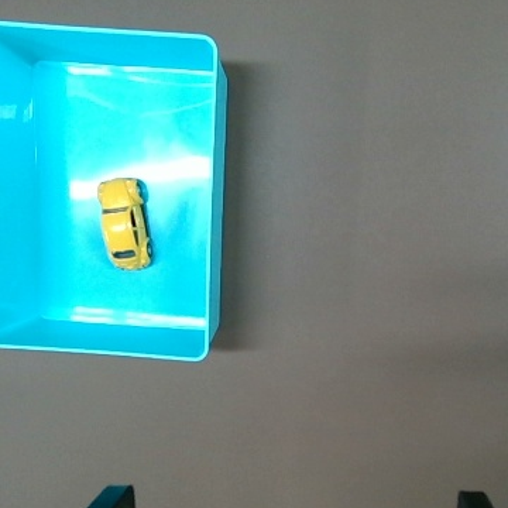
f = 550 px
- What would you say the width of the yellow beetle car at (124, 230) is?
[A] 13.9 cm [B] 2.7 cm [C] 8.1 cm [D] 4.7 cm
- [D] 4.7 cm
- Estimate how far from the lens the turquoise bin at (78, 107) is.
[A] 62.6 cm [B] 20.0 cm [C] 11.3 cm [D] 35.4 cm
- [A] 62.6 cm
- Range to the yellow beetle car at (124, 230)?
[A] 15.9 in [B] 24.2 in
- [B] 24.2 in
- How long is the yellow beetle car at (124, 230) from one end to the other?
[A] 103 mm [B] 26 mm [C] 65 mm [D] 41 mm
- [A] 103 mm
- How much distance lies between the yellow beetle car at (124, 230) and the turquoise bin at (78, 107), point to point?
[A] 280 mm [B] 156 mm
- [B] 156 mm
